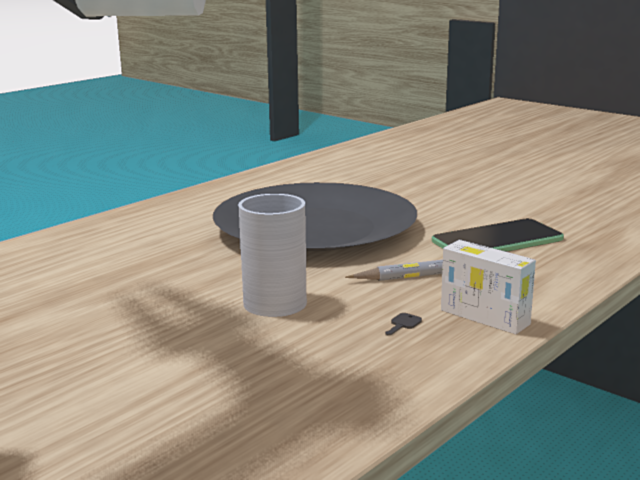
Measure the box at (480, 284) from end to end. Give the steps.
Real span ≈ 9.0 cm
Endpoints: (442, 275), (532, 298)
Span in the image = √((532 − 442)² + (298 − 275)²) = 93 px
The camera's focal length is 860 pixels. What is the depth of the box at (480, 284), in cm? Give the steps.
Depth = focal length × real span / span in the image = 860 × 9.0 / 93 = 83.2 cm
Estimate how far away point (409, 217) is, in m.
1.07
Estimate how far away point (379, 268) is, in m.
0.93
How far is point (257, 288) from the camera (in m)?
0.85
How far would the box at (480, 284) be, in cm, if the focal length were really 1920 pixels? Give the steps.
Depth = focal length × real span / span in the image = 1920 × 9.0 / 93 = 185.8 cm
